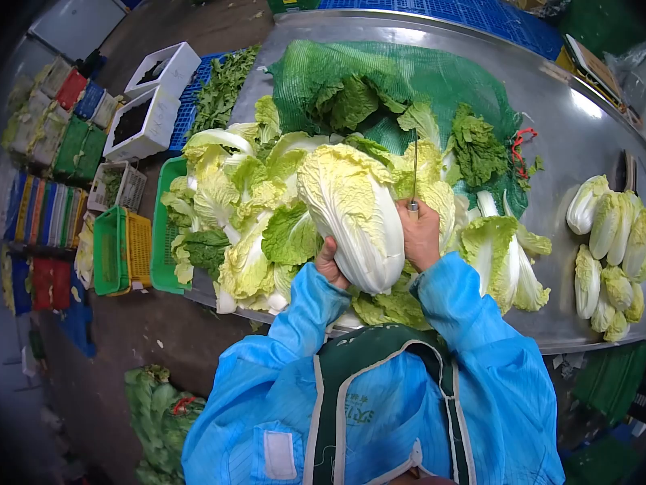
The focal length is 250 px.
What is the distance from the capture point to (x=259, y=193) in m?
0.540

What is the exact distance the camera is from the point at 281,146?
520 mm

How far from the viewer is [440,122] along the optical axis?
0.560 meters

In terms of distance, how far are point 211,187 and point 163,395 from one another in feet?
4.469

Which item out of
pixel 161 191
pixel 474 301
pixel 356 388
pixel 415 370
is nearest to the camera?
pixel 356 388

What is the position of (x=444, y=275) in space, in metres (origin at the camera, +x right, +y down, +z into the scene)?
(0.169, 0.046, 0.316)

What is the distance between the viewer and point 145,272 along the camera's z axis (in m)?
1.325

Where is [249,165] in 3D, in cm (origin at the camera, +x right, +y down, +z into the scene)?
(-17.2, -17.9, 54.3)

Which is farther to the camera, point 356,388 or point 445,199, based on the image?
point 445,199

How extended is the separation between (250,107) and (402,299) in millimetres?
684

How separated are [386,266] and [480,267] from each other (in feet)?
1.087

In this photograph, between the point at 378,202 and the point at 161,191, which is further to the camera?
the point at 161,191

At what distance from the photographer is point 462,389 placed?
22.3cm

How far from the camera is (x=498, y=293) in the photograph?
0.470 meters

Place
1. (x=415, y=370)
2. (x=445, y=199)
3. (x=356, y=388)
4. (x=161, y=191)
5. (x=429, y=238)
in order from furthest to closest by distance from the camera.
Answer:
(x=161, y=191)
(x=445, y=199)
(x=429, y=238)
(x=415, y=370)
(x=356, y=388)

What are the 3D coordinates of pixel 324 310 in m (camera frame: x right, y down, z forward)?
(0.002, 0.106, 0.378)

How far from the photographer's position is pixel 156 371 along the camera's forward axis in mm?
1269

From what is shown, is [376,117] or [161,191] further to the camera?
[161,191]

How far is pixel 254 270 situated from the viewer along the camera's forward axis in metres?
0.545

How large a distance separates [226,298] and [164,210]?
0.657m

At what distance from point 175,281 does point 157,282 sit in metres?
0.090

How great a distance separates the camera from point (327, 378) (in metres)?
0.251

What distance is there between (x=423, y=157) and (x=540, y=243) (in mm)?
363
